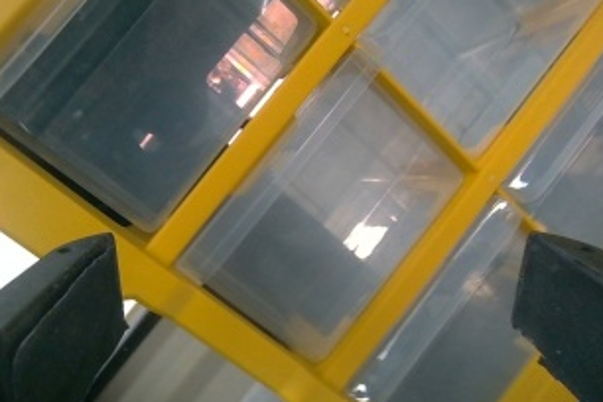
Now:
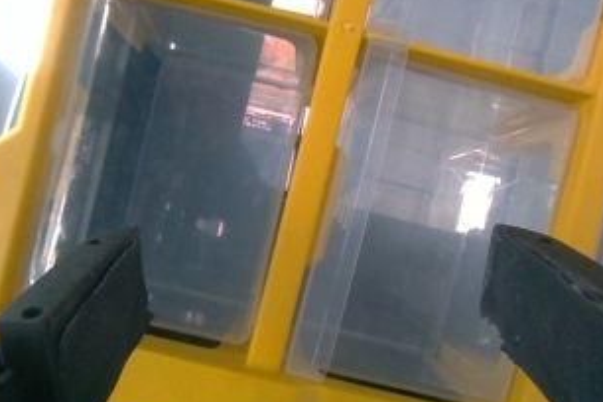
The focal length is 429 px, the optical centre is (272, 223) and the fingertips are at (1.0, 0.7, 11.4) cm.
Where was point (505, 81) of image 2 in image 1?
[434, 136]
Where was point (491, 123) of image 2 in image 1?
[408, 163]
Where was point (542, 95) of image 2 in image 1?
[450, 157]
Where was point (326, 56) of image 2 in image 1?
[317, 44]
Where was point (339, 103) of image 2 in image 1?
[306, 90]
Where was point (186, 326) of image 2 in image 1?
[104, 199]
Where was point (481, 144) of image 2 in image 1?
[393, 177]
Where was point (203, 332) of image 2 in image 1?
[119, 210]
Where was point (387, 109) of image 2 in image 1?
[339, 111]
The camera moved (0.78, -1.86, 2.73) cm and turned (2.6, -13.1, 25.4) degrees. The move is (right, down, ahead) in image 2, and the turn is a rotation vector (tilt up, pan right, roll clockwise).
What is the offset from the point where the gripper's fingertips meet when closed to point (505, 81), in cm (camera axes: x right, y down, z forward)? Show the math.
Match in image 1: (434, 136)
Lens distortion: small
Without the rotation = (434, 136) rotated by (-2.6, 13.1, -25.4) degrees = (495, 58)
Shift in y = 58 - 81 = -23 px
Pixels from centre = 58 - 223 = -165 px
Depth = (focal length × move down - pixels from centre × move ahead) / shift = (429 × (-1.86) - (-165) × 2.73) / (-23) = (-797.94 - (-450.45)) / (-23) = -347.49 / (-23) = 15.1 cm
Right of the camera = (x - centre x) × depth / focal length = (505 - 272) × 15.1 / 429 = 8.2 cm
Down from the camera = (y - centre y) × depth / focal length = (81 - 223) × 15.1 / 429 = -5.0 cm
From the fingertips = (right, down, depth) - fingertips = (8.2, -5.0, 15.1) - (1.0, 0.7, 11.4) = (7.2, -5.7, 3.7) cm
Between the fingers? no
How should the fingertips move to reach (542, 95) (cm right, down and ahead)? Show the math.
Match in image 1: (450, 157)
Lens distortion: small
Without the rotation = (450, 157) rotated by (-2.6, 13.1, -25.4) degrees = (524, 69)
Shift in y = 69 - 95 = -26 px
Pixels from centre = 69 - 223 = -154 px
Depth = (focal length × move down - pixels from centre × move ahead) / shift = (429 × (-1.86) - (-154) × 2.73) / (-26) = (-797.94 - (-420.42)) / (-26) = -377.52 / (-26) = 14.5 cm
Right of the camera = (x - centre x) × depth / focal length = (542 - 272) × 14.5 / 429 = 9.1 cm
Down from the camera = (y - centre y) × depth / focal length = (95 - 223) × 14.5 / 429 = -4.3 cm
From the fingertips = (right, down, depth) - fingertips = (9.1, -4.3, 14.5) - (1.0, 0.7, 11.4) = (8.1, -5.0, 3.1) cm
Between the fingers? no
